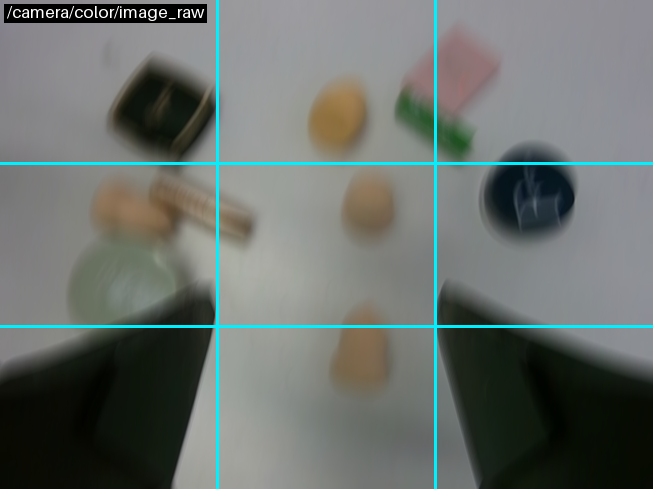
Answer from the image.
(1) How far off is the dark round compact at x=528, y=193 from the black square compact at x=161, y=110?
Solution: around 11.2 in
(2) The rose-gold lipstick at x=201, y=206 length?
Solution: around 3.2 in
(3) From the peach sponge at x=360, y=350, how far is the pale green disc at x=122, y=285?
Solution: around 6.6 in
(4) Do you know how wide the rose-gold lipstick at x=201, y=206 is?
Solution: around 0.7 in
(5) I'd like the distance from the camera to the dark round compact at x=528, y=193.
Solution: around 11.6 in
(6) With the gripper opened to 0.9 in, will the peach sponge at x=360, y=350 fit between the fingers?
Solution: no
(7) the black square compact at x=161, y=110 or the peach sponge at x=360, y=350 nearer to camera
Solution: the peach sponge
